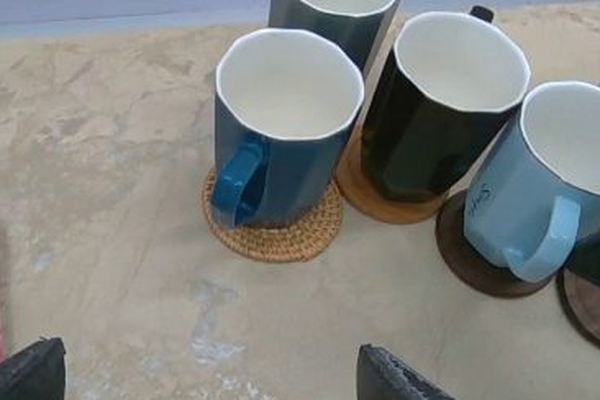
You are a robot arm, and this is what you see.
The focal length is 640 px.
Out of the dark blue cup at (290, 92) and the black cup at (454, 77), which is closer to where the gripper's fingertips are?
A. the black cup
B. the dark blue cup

B. the dark blue cup

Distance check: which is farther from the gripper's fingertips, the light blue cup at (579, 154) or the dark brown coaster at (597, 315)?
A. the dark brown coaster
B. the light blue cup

A. the dark brown coaster

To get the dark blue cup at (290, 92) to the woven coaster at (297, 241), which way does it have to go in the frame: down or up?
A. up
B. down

B. down

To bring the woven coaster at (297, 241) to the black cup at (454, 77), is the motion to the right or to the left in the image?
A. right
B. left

A. right

